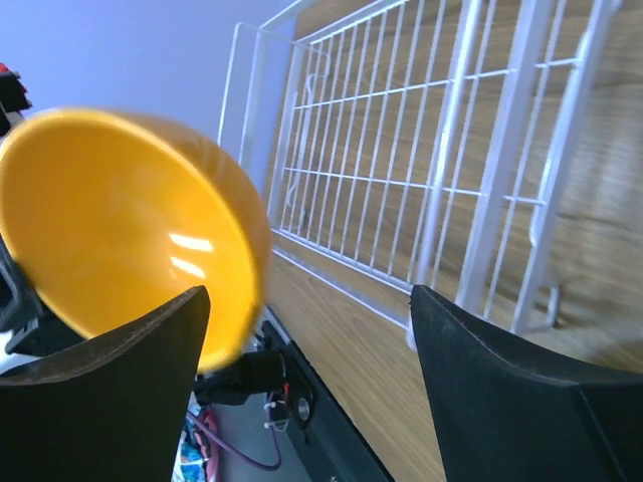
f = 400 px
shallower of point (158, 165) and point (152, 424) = Point (152, 424).
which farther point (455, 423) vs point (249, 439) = Point (249, 439).
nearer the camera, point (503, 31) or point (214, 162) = Point (214, 162).
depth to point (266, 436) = 26.5 in.
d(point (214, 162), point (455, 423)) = 4.2 in.
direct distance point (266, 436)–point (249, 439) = 3.3 in.
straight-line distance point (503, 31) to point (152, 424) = 14.4 in.
